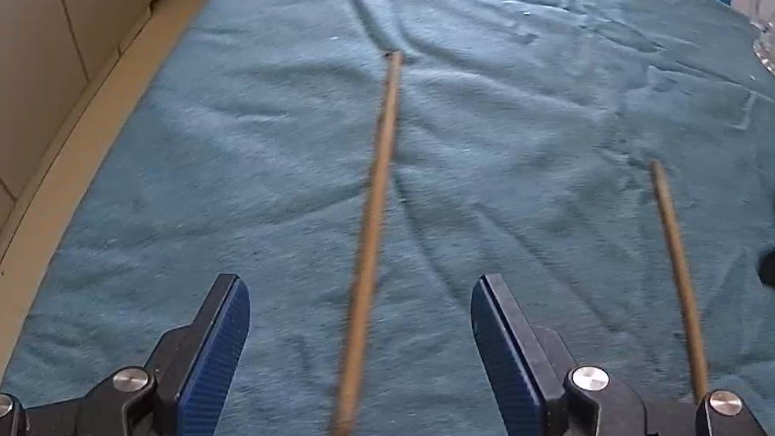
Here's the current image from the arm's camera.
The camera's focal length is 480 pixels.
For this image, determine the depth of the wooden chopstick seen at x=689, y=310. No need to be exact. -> About 0.22 metres
